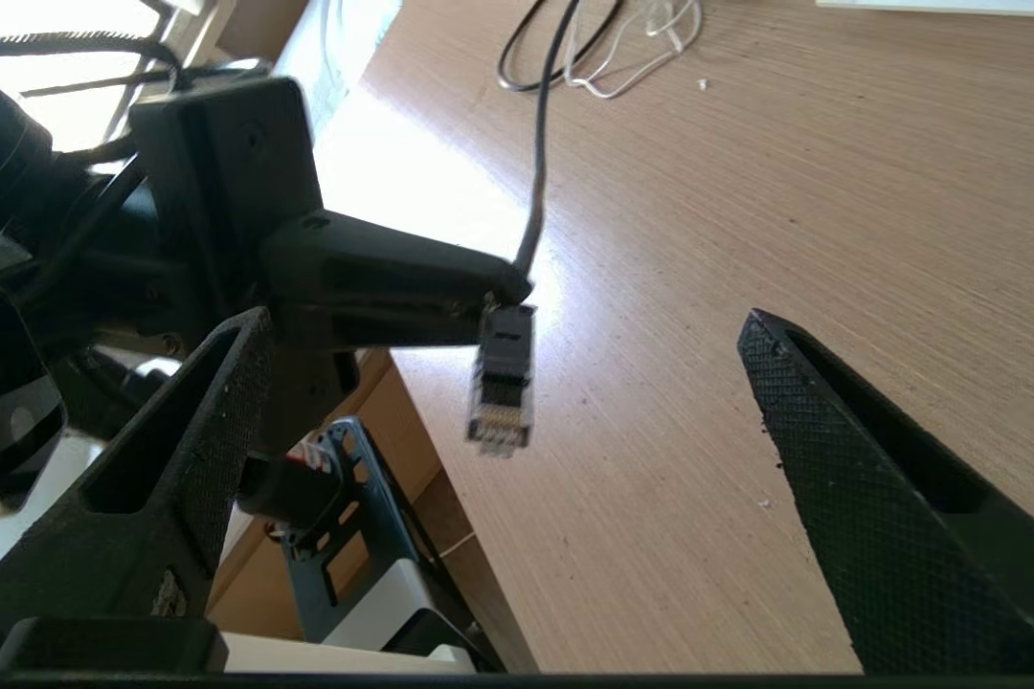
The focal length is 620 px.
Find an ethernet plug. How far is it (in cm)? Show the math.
Position in the image: (501, 400)
Edge pixels: (474, 376), (530, 381)
Span in pixels = √((530 − 474)² + (381 − 376)²) = 56 px
True span ≈ 1.1 cm
Distance = focal length × true span ÷ span in pixels = 620 × 1.1 ÷ 56 = 12.2 cm
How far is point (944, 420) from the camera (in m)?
0.267
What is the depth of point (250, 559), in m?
1.587
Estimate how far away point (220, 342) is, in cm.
10.4
